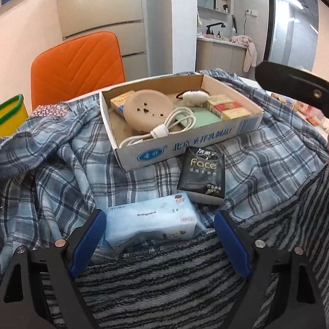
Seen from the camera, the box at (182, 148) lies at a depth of 8in.
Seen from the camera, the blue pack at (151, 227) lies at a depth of 4in.
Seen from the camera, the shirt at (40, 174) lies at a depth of 6in.
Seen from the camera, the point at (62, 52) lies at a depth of 13in.
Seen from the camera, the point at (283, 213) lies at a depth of 5in.
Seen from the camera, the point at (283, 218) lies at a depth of 5in.
